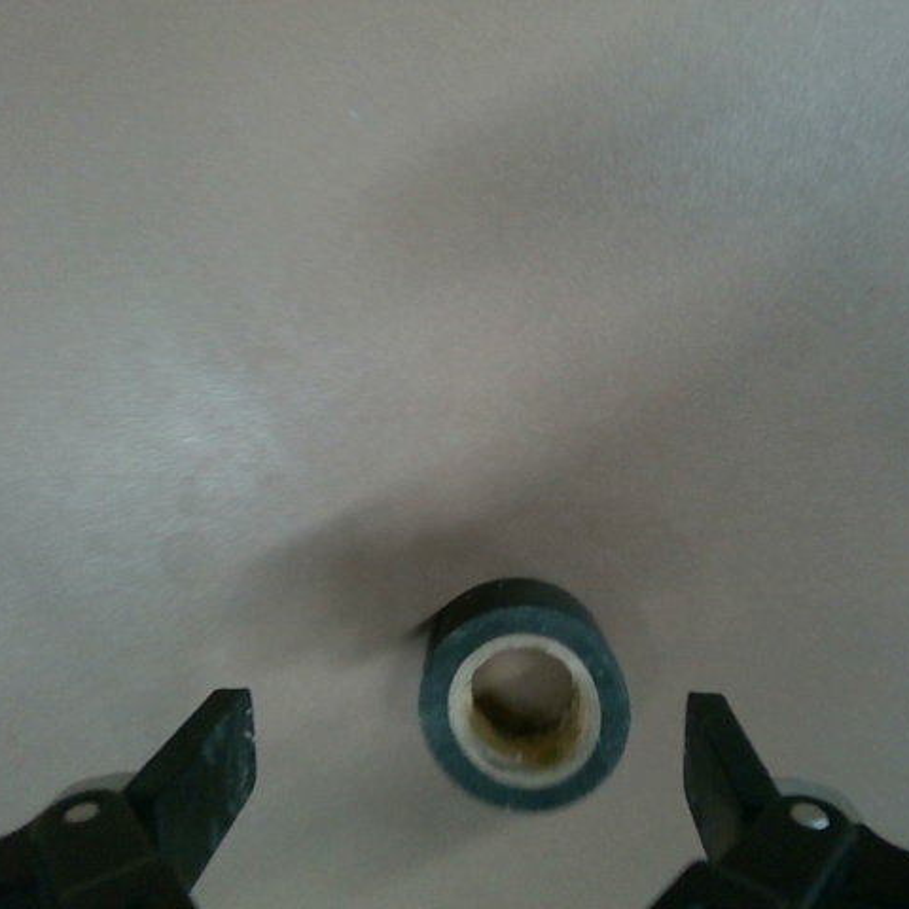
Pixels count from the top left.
Determine if the end effector, advanced 2 inches along its pointing direction, would still be short of the tape roll at pixel (527,695). Return a boolean.
Answer:
false
